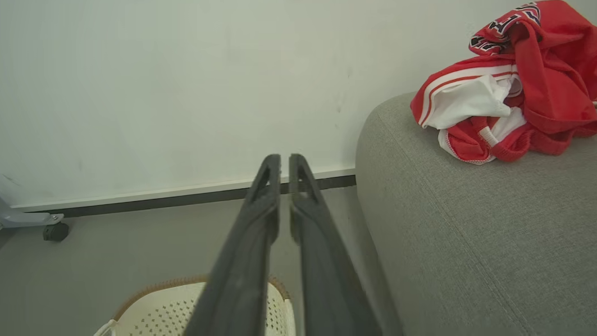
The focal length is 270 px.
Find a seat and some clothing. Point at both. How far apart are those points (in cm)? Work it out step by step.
Seat: at (496, 234), depth ≈ 25.5 cm
Clothing: at (524, 84), depth ≈ 28.3 cm
Difference in the image plane ≈ 16.1 cm
Depth difference = 28.3 − 25.5 = 2.8 cm
Total distance = √(difference in the image plane² + depth difference²) = √(16.1² + 2.8²) = 16.3 cm
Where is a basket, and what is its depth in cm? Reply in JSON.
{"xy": [171, 308], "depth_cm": 49.2}
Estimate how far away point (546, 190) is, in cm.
26.6
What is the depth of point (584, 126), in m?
0.285
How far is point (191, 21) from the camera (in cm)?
58.1
